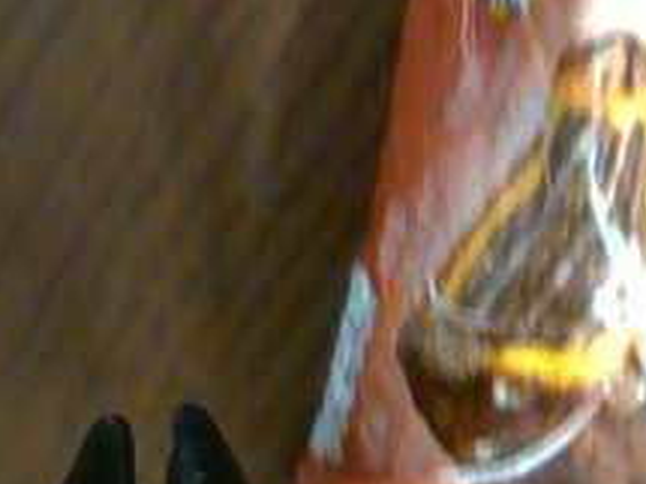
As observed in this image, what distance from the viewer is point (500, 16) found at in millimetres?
76

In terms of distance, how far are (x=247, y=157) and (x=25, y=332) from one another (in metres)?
0.031

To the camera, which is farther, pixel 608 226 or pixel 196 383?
pixel 196 383

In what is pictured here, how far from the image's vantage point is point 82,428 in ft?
0.355

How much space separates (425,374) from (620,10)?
31 millimetres

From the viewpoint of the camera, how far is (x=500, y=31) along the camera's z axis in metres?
0.076

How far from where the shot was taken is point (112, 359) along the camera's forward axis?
0.350 ft

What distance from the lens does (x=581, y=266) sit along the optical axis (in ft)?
0.248

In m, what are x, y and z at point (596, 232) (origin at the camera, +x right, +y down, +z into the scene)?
(0.019, -0.001, 0.075)

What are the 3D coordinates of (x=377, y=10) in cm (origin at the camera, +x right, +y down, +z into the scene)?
(0.5, -2.4, 10.2)

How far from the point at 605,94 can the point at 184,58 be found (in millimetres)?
44

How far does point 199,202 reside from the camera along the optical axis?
4.10 inches

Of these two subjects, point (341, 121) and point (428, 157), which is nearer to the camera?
point (428, 157)

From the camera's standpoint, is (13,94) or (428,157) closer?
(428,157)

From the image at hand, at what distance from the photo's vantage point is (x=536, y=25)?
2.94 inches

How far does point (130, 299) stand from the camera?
10.6cm

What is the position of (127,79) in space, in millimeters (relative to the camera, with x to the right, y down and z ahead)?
(-21, -17, 101)

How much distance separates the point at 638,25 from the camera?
0.245 ft
